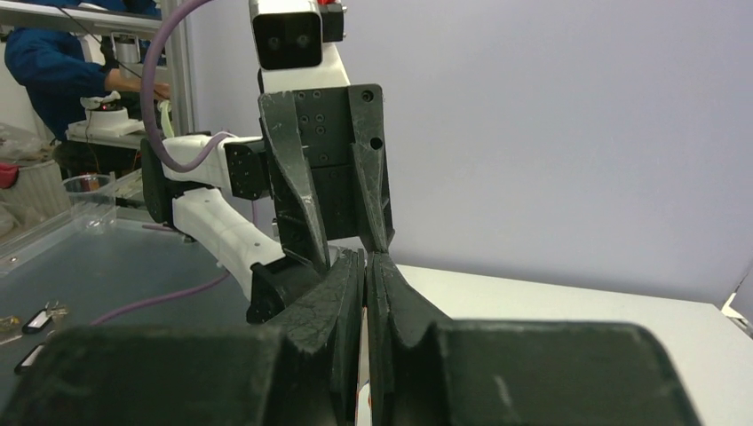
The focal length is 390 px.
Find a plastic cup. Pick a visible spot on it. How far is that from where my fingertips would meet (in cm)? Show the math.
Where the fingertips would meet: pixel (365, 259), depth ≈ 14.9 cm
Plastic cup: pixel (90, 188), depth ≈ 73.8 cm
Forward = object depth - fingertip depth = 73.8 - 14.9 = 58.9 cm
Right of the fingertips ≈ -54.6 cm
Down from the fingertips ≈ -6.4 cm
Distance = √(forward² + right² + down²) = √(58.9² + (-54.6)² + (-6.4)²) = 80.6 cm
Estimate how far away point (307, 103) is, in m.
0.234
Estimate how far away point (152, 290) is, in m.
0.589
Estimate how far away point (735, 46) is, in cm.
55.5
